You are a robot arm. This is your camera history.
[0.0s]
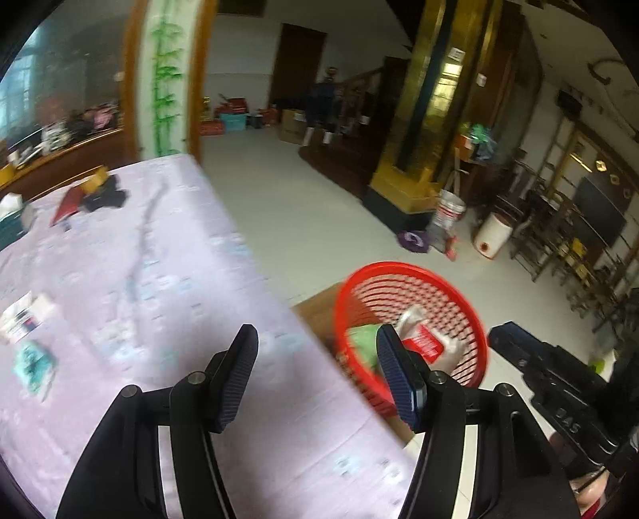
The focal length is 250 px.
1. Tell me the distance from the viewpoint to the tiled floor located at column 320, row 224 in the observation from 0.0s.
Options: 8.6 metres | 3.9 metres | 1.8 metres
1.8 metres
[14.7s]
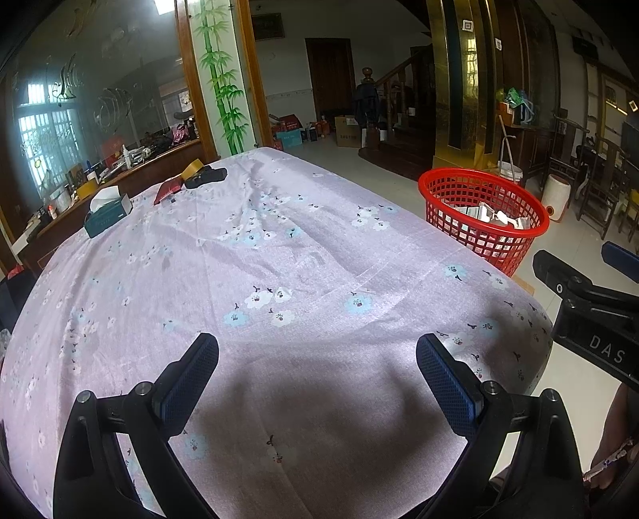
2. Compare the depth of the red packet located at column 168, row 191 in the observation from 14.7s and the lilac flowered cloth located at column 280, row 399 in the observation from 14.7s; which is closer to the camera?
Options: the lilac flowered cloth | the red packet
the lilac flowered cloth
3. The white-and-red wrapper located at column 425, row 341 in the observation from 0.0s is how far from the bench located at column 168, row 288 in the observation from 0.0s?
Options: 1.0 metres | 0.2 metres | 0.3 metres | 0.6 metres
0.3 metres
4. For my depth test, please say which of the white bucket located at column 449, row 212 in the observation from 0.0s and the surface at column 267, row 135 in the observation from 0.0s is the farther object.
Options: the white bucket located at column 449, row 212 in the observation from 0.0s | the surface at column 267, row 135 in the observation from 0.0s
the surface at column 267, row 135 in the observation from 0.0s
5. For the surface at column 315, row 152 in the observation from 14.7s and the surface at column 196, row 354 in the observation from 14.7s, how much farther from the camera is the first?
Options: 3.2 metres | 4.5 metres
3.2 metres
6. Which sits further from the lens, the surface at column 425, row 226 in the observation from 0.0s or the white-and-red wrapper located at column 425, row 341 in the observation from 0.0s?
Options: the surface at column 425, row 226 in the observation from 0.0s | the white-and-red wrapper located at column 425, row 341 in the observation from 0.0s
the surface at column 425, row 226 in the observation from 0.0s
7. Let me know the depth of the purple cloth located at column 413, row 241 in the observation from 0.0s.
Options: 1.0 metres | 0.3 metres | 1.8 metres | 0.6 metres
1.8 metres
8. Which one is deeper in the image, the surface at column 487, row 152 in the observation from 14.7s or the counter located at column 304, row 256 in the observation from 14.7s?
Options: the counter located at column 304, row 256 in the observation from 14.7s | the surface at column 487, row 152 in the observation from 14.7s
the surface at column 487, row 152 in the observation from 14.7s
